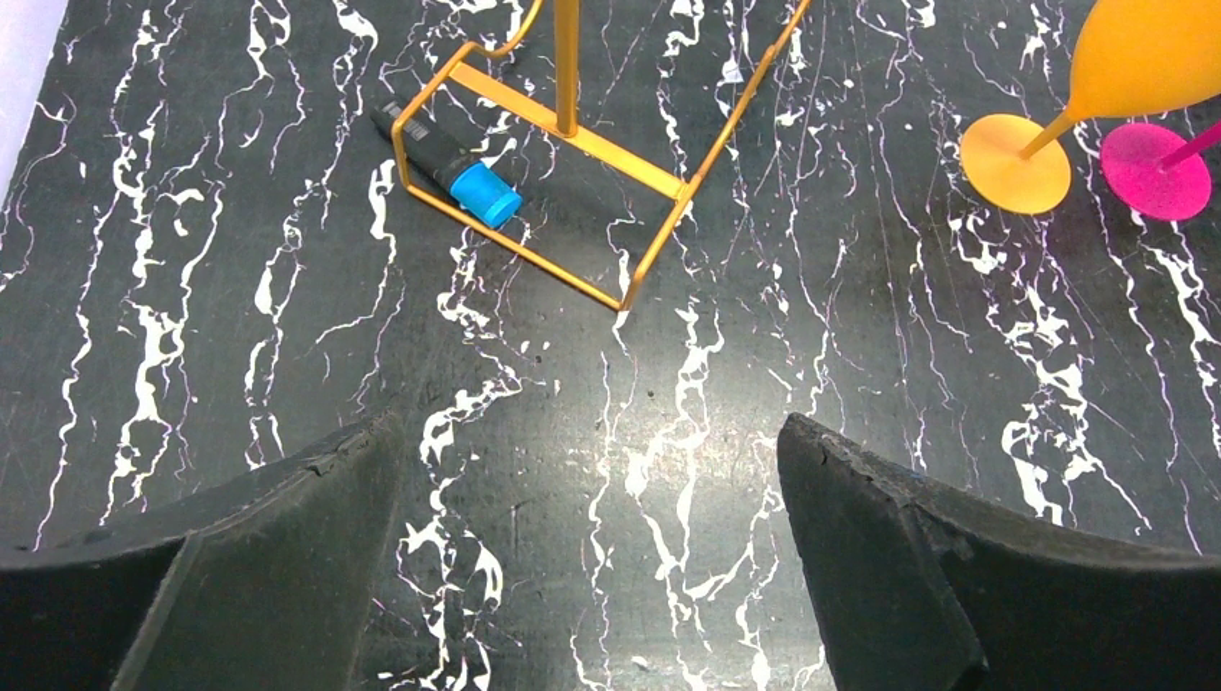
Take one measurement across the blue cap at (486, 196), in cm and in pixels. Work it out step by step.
Actual span ≈ 3.7 cm
Edge pixels: (462, 172), (508, 218)
Span in the image = √((508 - 462)² + (218 - 172)²) = 65 px
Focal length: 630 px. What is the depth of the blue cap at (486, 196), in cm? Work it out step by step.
Distance = focal length × actual span / span in the image = 630 × 3.7 / 65 = 35.9 cm
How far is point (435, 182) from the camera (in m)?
0.362
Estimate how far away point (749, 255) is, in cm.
36.9
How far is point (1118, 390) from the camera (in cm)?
36.2
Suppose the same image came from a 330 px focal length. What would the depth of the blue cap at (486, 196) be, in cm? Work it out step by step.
Distance = focal length × actual span / span in the image = 330 × 3.7 / 65 = 18.8 cm
